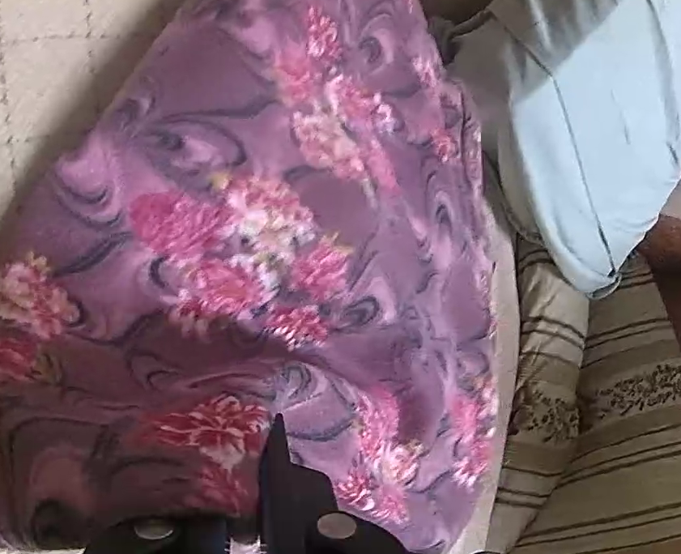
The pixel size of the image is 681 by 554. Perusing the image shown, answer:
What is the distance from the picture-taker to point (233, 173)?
135 millimetres

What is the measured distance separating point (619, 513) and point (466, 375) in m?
0.410

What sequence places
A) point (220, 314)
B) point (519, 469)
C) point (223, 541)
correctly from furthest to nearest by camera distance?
1. point (519, 469)
2. point (220, 314)
3. point (223, 541)

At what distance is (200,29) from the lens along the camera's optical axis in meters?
0.143

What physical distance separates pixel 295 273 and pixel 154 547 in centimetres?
9.2

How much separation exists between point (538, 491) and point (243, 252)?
0.498 m

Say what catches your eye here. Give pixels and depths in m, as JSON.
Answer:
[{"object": "striped cushion", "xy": [632, 434], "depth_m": 0.505}, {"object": "light blue pillow", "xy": [615, 93], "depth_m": 0.345}, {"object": "purple floral garment", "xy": [267, 222], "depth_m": 0.140}]

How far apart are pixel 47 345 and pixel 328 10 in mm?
153

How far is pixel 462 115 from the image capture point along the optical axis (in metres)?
0.266

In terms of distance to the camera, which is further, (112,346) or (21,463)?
(112,346)

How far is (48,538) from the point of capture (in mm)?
80

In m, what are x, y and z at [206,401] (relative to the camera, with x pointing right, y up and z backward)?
(-0.028, -0.026, -0.101)

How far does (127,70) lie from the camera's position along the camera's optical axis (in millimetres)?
142

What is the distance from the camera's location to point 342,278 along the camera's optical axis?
0.523 feet

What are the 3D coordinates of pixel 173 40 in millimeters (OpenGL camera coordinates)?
(-51, 78, -142)

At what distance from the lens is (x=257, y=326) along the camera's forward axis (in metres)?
0.135

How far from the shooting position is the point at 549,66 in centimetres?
30.6

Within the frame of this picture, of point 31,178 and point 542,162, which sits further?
point 542,162
